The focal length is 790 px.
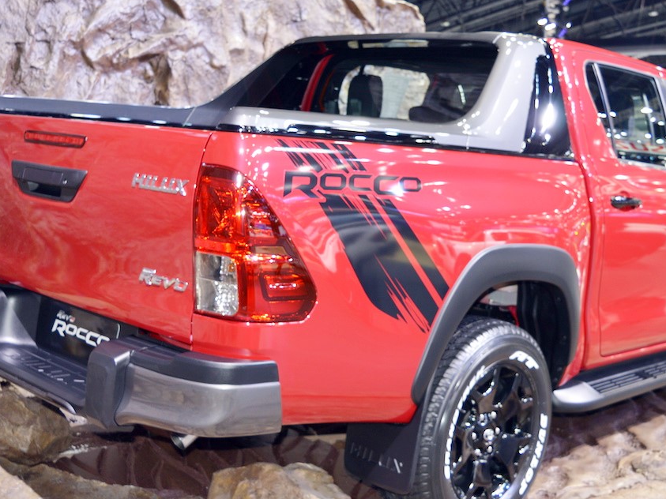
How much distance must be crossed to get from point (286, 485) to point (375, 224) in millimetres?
966

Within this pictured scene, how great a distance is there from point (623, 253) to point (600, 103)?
60 centimetres

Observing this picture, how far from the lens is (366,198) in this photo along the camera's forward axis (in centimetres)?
212

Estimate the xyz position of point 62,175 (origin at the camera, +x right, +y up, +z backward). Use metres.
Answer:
(-0.78, 0.21, -2.34)

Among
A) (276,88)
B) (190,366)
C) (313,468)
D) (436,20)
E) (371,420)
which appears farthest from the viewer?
(436,20)

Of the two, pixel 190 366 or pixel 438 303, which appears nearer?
pixel 190 366

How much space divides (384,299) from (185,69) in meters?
5.26

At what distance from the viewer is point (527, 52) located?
2.77 metres

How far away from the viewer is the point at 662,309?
327cm

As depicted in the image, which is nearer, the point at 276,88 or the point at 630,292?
the point at 630,292

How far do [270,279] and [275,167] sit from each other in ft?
0.90

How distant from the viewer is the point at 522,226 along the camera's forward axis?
8.34ft

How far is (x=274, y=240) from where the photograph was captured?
1951 millimetres

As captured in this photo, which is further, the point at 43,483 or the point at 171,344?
the point at 43,483

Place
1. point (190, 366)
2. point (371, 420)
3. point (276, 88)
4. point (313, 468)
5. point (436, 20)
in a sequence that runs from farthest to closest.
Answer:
point (436, 20)
point (276, 88)
point (313, 468)
point (371, 420)
point (190, 366)

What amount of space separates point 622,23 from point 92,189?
21619mm

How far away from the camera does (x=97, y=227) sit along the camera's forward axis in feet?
7.35

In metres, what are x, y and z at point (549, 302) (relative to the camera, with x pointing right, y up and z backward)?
(0.81, -0.20, -2.92)

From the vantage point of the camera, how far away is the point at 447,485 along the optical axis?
2.43m

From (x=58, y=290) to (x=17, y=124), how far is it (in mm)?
558

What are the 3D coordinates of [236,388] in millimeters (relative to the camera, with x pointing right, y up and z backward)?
(-233, -336, -1926)

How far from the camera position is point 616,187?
2.94 metres

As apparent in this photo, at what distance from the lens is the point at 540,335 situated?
9.77ft
